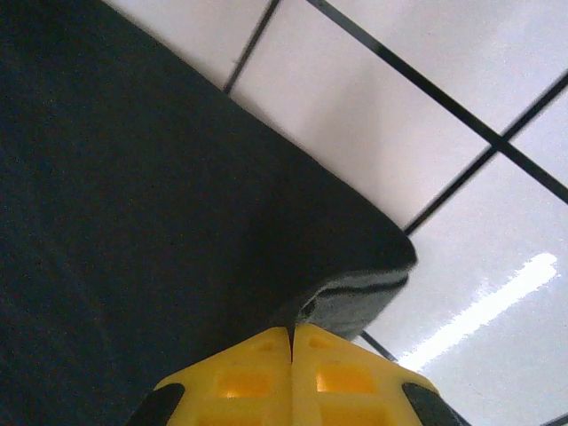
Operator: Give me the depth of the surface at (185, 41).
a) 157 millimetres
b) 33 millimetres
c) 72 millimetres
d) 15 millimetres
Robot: a
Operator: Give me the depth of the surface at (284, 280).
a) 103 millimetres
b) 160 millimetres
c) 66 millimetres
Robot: b
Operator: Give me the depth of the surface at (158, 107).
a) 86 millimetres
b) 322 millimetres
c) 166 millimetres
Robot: c
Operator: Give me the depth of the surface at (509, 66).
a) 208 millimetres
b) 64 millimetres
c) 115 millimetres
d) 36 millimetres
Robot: c
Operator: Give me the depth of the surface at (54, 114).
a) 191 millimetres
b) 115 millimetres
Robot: a
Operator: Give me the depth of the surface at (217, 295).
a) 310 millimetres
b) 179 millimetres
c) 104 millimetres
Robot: b
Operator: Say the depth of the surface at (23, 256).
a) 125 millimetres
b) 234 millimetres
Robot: b
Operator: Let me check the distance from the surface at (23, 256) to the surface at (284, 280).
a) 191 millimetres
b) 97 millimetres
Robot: a
